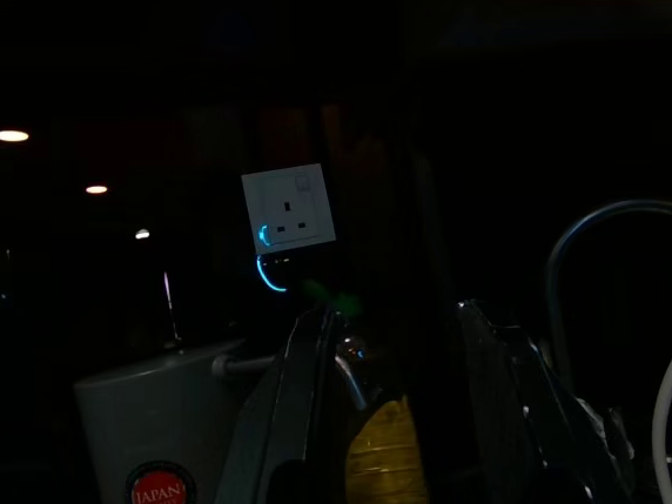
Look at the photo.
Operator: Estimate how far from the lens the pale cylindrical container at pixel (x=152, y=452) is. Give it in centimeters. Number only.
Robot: 33.0
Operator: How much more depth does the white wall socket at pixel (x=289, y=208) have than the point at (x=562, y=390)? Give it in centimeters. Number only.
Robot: 43.1
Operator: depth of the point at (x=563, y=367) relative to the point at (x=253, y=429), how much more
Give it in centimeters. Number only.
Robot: 38.1
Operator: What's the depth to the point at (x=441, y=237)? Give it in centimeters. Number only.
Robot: 52.2
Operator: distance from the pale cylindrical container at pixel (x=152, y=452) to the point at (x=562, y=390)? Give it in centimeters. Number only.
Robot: 32.6
